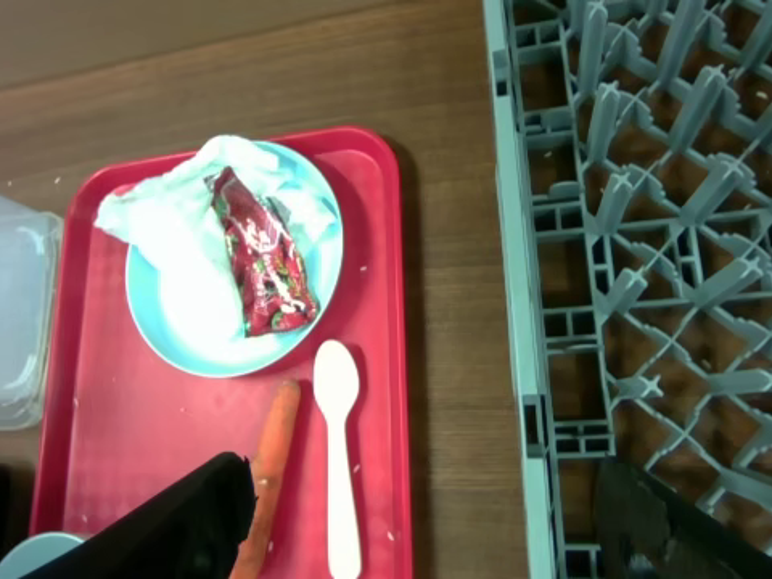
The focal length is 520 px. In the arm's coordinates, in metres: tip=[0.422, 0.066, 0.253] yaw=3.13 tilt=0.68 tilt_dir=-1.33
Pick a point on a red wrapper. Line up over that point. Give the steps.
Red wrapper: at (261, 248)
Going straight down, the gripper lands at: (500, 429)
Error right in the picture ≈ -0.171 m
Error up in the picture ≈ 0.129 m
Picture right, in the arm's axes = (cos(yaw), sin(yaw)) = (cos(3.13), sin(3.13)) = (-1.000, 0.012)
Picture up, in the arm's axes = (-sin(yaw), cos(yaw)) = (-0.012, -1.000)
Move = error right × picture right + error up × picture up = -0.171 × (-1.000, 0.012) + 0.129 × (-0.012, -1.000) = (0.169, -0.131) m
New position = tip + move = (0.422, 0.066) + (0.169, -0.131) = (0.591, -0.065) m
Length of the move = √(0.169² + (-0.131)²) = 0.214 m
Already lined up (within 0.02 m)? 0.214 ≥ 0.02, so no
